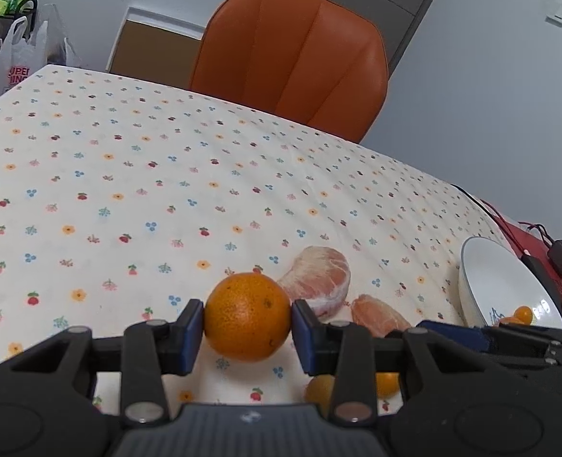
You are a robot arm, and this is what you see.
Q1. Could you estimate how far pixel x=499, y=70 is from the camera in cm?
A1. 109.1

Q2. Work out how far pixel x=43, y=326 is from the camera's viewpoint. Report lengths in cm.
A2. 14.6

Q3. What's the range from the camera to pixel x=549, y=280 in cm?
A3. 48.5

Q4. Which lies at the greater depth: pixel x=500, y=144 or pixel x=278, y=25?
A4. pixel x=500, y=144

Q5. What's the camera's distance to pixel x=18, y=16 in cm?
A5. 105.6

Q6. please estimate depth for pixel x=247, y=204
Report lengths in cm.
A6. 28.7

